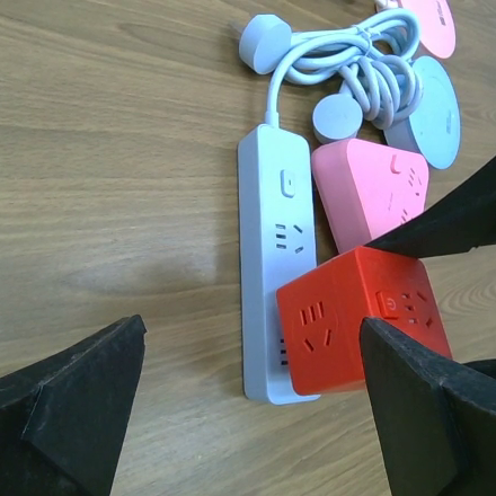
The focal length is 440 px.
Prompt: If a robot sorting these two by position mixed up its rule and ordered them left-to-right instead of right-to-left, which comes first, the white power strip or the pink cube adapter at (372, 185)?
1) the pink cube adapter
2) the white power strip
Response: 2) the white power strip

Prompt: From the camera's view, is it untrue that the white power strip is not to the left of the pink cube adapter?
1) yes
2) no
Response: 1) yes

